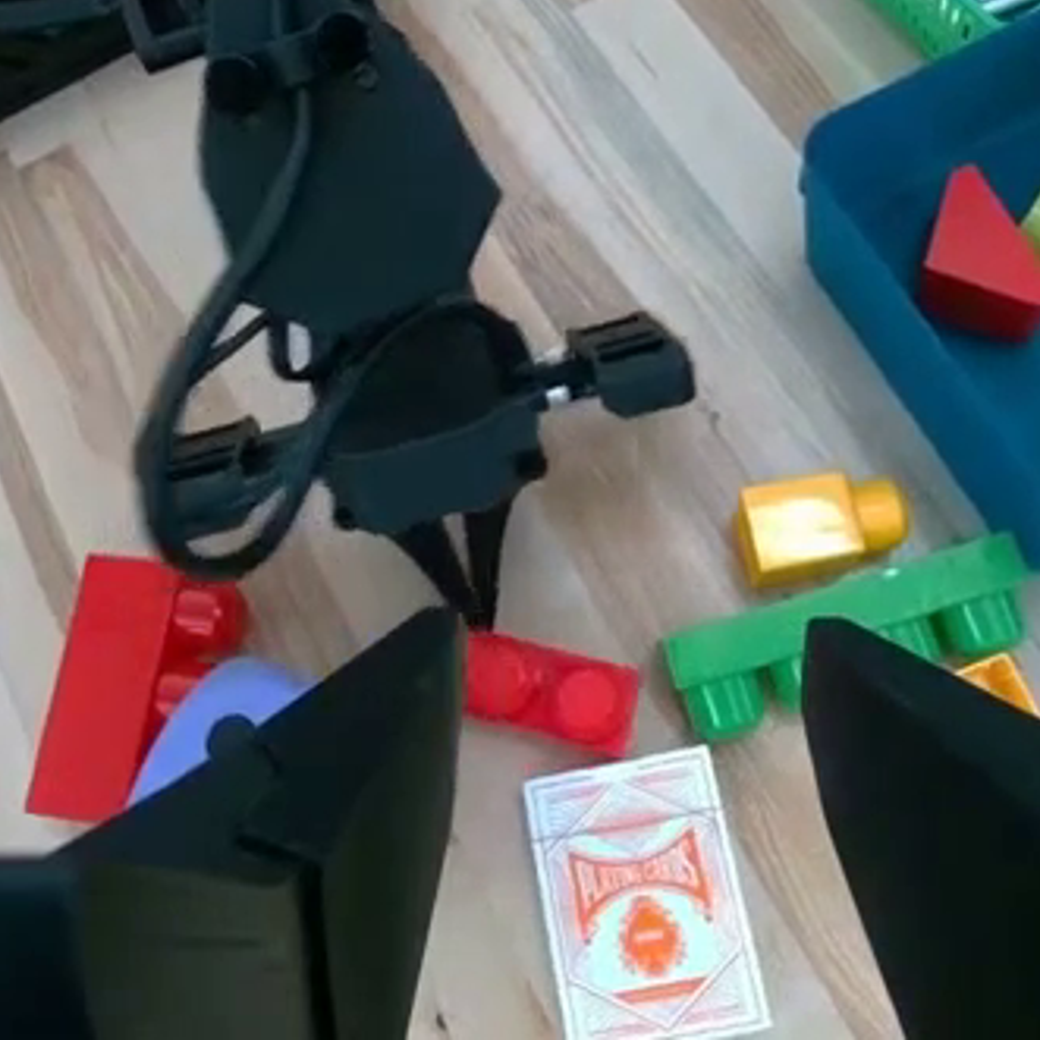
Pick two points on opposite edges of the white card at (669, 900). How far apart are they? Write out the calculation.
Actual size ≈ 6.8 cm
Edges: (543, 926), (743, 885)
Size in the image = √((743 − 543)² + (926 − 885)²) = 204 px
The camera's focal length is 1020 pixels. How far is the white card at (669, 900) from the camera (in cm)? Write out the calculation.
Distance = focal length × actual size ÷ size in the image = 1020 × 6.8 ÷ 204 = 34.0 cm
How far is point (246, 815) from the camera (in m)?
0.063
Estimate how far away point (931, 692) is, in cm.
8.4
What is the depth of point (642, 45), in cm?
46.8
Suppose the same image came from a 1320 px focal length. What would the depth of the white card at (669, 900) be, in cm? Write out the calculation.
Distance = focal length × actual size ÷ size in the image = 1320 × 6.8 ÷ 204 = 44.0 cm
